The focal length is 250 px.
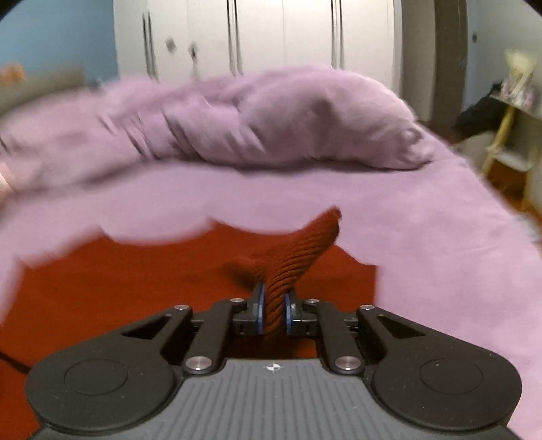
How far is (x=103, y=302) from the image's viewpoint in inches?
8.29

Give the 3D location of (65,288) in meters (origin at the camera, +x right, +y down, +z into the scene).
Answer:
(-0.250, 0.072, 0.222)

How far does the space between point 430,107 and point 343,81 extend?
3644 millimetres

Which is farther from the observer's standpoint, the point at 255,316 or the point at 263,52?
the point at 263,52

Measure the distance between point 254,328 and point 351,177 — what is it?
1.171 feet

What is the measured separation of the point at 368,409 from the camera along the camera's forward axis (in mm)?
39

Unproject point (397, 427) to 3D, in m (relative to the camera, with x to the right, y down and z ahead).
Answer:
(0.024, 0.039, 0.033)

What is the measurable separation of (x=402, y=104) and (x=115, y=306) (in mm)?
537

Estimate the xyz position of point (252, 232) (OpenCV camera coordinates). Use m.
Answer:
(-0.023, 0.005, 0.284)

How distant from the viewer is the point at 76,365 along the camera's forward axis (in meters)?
0.043

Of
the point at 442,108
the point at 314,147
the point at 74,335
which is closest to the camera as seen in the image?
the point at 74,335

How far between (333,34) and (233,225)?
1893 millimetres

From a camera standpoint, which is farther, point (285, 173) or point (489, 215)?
point (285, 173)

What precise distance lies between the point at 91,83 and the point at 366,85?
2375mm

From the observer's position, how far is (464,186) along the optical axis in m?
0.362

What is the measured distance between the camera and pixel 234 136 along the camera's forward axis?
427 mm

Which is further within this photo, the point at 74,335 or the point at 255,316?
the point at 74,335

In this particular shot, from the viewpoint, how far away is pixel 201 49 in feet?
5.375

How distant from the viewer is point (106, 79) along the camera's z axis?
1.689 m

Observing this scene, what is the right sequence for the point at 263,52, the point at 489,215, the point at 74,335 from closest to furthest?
the point at 74,335
the point at 489,215
the point at 263,52

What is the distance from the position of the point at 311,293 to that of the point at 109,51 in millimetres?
2719

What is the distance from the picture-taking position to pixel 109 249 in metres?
0.279

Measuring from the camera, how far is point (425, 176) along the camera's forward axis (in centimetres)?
38.7
